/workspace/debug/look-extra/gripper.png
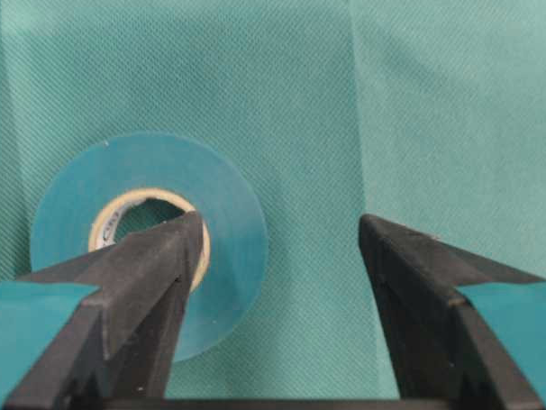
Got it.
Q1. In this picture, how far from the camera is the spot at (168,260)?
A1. about 0.139 m

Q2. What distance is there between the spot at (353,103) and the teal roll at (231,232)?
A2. about 0.060 m

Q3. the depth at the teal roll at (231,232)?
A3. about 0.169 m

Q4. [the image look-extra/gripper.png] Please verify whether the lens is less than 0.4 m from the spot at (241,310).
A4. yep

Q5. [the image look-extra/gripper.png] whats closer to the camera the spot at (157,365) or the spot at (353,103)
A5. the spot at (157,365)

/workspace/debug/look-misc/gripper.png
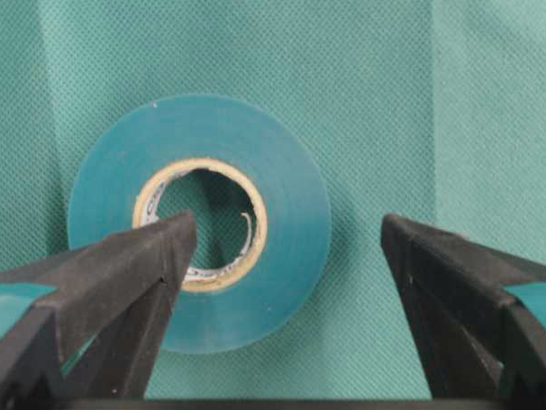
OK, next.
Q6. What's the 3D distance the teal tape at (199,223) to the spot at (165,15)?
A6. about 0.060 m

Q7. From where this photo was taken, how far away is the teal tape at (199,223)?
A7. about 0.166 m

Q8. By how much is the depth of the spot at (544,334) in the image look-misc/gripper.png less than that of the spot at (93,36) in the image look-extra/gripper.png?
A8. 0.098 m

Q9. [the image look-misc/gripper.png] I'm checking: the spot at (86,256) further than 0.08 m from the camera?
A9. yep

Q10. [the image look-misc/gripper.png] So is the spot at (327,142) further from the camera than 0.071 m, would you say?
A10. yep

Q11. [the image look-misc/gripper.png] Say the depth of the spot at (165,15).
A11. about 0.162 m

